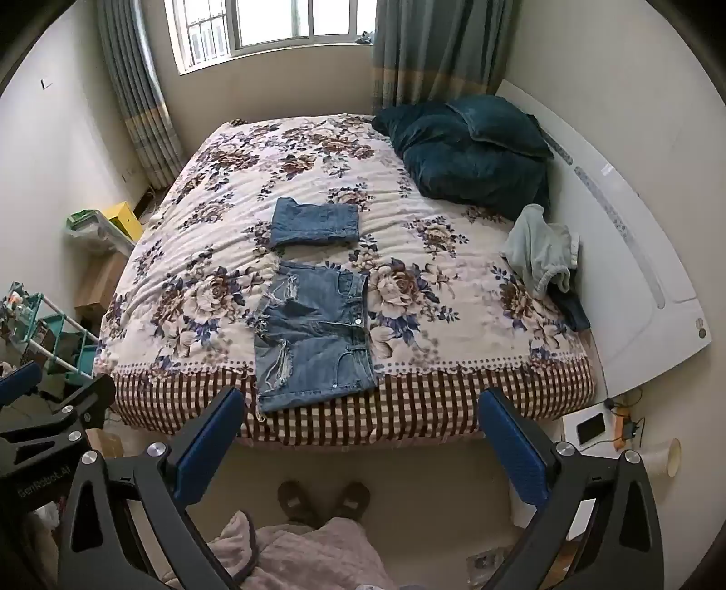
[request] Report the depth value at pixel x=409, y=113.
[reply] 1211 mm
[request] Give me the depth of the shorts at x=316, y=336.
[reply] 754 mm
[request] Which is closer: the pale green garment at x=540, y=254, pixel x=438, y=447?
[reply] The pale green garment at x=540, y=254
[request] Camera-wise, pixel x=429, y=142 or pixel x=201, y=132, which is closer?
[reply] Pixel x=429, y=142
